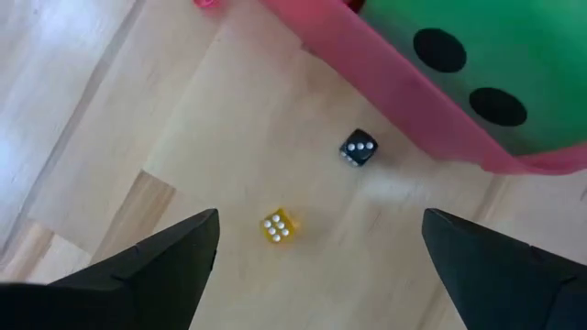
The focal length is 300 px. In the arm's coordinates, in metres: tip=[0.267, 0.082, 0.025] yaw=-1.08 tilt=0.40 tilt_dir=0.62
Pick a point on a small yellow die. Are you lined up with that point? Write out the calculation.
Small yellow die: pixel (278, 225)
Going straight down, the gripper lands at: (320, 209)
Offset right in the image ~ -0.020 m
Offset up in the image ~ -0.006 m
Image right, in the arm's axes = (cos(yaw), sin(yaw)) = (cos(-1.08), sin(-1.08)) = (0.471, -0.882)
Image up, in the arm's axes = (-sin(yaw), cos(yaw)) = (0.882, 0.471)
Move = offset right * image right + offset up * image up = -0.020 * (0.471, -0.882) + (-0.006) * (0.882, 0.471) = (-0.015, 0.015) m
Goal = tip + move = (0.267, 0.082) + (-0.015, 0.015) = (0.252, 0.097) m
Length of the move = sqrt((-0.015)**2 + 0.015**2) = 0.021 m
Lined up (within 0.02 m)? 0.021 >= 0.02, so no
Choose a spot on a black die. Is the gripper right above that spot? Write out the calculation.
Black die: pixel (359, 146)
Going straight down, the gripper lands at: (320, 209)
Offset right in the image ~ 0.017 m
Offset up in the image ~ 0.030 m
Image right, in the arm's axes = (cos(yaw), sin(yaw)) = (cos(-1.08), sin(-1.08)) = (0.471, -0.882)
Image up, in the arm's axes = (-sin(yaw), cos(yaw)) = (0.882, 0.471)
Move = offset right * image right + offset up * image up = 0.017 * (0.471, -0.882) + 0.030 * (0.882, 0.471) = (0.034, -0.001) m
Goal = tip + move = (0.267, 0.082) + (0.034, -0.001) = (0.301, 0.081) m
Length of the move = sqrt(0.034**2 + (-0.001)**2) = 0.034 m
Lined up (within 0.02 m)? 0.034 >= 0.02, so no
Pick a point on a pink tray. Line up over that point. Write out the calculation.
Pink tray: pixel (339, 37)
Going straight down, the gripper lands at: (320, 209)
Offset right in the image ~ 0.006 m
Offset up in the image ~ 0.068 m
Image right, in the arm's axes = (cos(yaw), sin(yaw)) = (cos(-1.08), sin(-1.08)) = (0.471, -0.882)
Image up, in the arm's axes = (-sin(yaw), cos(yaw)) = (0.882, 0.471)
Move = offset right * image right + offset up * image up = 0.006 * (0.471, -0.882) + 0.068 * (0.882, 0.471) = (0.063, 0.027) m
Goal = tip + move = (0.267, 0.082) + (0.063, 0.027) = (0.330, 0.109) m
Length of the move = sqrt(0.063**2 + 0.027**2) = 0.069 m
Lined up before moving (within 0.02 m)? 0.069 >= 0.02, so no
